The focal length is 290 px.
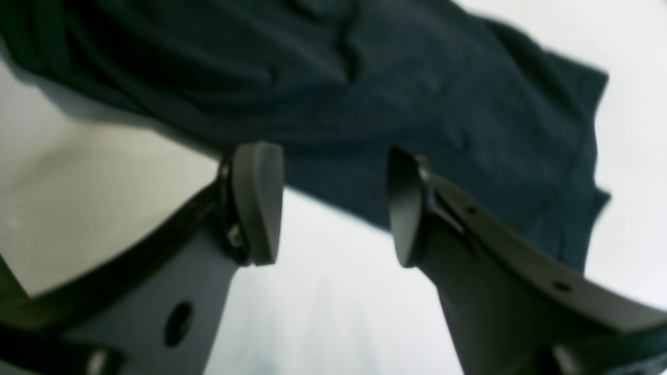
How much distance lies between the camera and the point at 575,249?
197 mm

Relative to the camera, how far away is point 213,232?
3.13 inches

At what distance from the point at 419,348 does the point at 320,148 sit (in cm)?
14.1

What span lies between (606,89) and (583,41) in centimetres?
4.8

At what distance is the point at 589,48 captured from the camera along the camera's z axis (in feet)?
0.798

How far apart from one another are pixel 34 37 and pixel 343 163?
23.5cm

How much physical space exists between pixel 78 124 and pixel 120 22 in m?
0.078

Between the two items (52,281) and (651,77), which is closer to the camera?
(52,281)

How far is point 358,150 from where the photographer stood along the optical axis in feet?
0.645

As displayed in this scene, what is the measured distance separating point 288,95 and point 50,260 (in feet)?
0.586

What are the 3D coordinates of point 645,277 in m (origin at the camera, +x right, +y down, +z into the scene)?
(0.218, 0.063, 0.196)

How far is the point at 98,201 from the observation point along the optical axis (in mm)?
179

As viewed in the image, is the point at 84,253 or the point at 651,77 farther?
the point at 651,77

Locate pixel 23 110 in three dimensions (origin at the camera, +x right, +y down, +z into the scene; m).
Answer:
(-0.207, -0.052, 0.187)

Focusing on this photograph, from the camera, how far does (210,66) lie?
195 millimetres

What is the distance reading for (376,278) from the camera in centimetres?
18.3

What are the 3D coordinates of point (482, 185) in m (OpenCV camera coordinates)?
(0.106, -0.002, 0.204)

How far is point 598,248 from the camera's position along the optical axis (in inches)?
7.81

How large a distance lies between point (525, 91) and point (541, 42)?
0.172 ft

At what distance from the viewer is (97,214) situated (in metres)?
0.177
